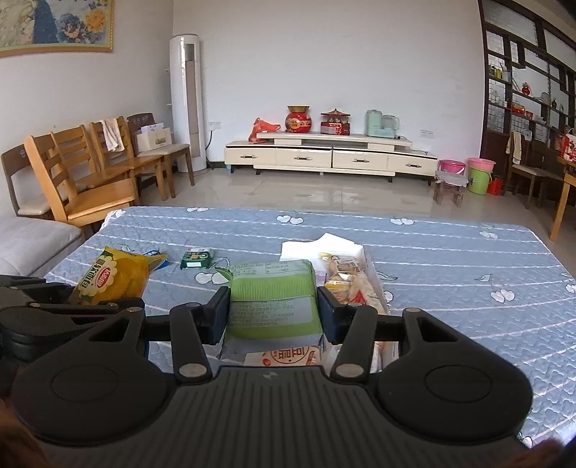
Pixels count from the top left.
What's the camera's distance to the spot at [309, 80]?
The spot at [309, 80] appears at a camera distance of 2.3 m.
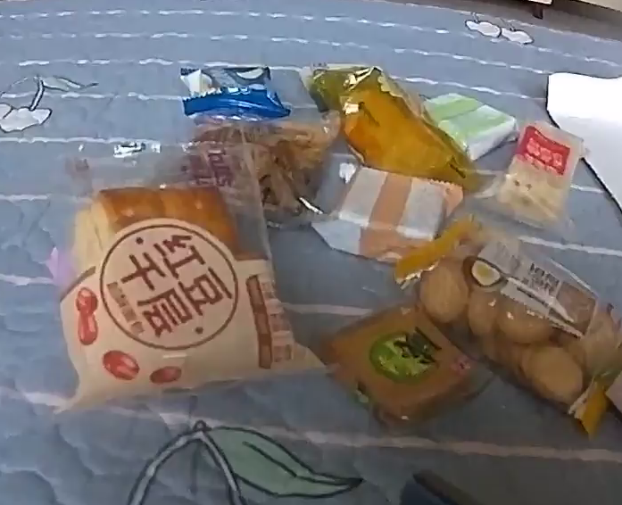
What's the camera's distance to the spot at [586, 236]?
The spot at [586, 236] appears at a camera distance of 0.3 m.
